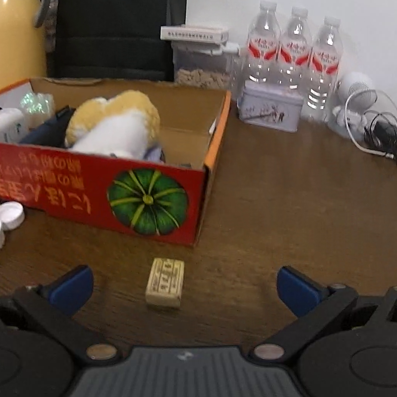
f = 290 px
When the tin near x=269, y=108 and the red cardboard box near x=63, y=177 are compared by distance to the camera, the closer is the red cardboard box.
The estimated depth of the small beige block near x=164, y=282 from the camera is 7.0in.
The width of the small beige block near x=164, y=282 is 0.9in.
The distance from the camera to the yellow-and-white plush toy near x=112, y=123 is 9.1in.
